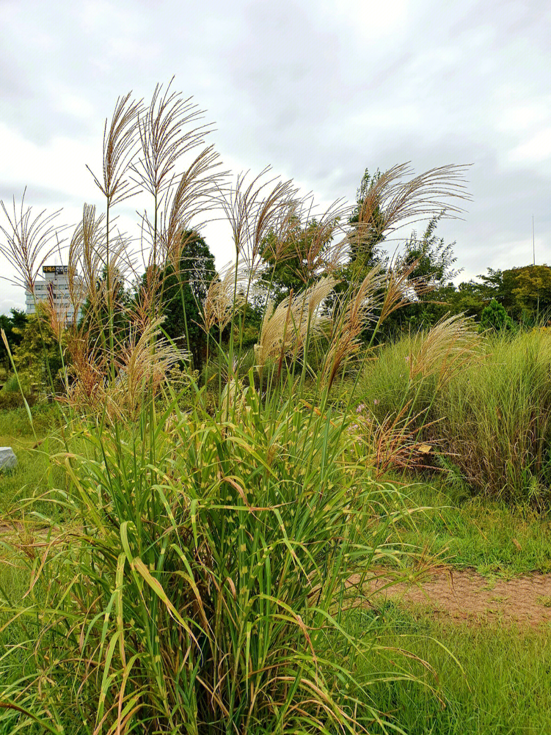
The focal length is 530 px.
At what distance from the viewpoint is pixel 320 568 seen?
1.89 meters

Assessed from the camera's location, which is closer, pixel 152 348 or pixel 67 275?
pixel 152 348

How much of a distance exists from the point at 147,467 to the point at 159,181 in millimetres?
978

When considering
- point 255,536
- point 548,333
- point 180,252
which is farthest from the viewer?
point 548,333

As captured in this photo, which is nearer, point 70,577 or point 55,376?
point 70,577

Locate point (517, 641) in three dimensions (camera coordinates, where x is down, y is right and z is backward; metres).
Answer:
(1.36, 1.19, -2.60)

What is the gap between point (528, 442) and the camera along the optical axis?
4.85 meters

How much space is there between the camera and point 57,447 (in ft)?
14.0

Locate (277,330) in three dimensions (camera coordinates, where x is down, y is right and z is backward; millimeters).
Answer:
(-145, 7, -2070)

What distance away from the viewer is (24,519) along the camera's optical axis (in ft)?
6.56

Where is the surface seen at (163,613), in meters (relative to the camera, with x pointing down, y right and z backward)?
(0.76, -0.35, -1.63)

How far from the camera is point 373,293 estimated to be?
7.59 feet

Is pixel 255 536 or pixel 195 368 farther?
pixel 195 368

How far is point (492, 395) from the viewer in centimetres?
492

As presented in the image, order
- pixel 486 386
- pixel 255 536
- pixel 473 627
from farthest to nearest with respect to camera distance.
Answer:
pixel 486 386, pixel 473 627, pixel 255 536

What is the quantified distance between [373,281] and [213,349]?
1.60m

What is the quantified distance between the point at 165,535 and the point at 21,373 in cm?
1343

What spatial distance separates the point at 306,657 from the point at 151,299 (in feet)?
4.16

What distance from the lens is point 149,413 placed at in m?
2.09

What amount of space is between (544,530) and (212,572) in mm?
3629

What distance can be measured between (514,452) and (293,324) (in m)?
3.50

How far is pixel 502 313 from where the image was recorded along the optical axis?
11250mm

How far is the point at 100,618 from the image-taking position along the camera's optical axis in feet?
5.77
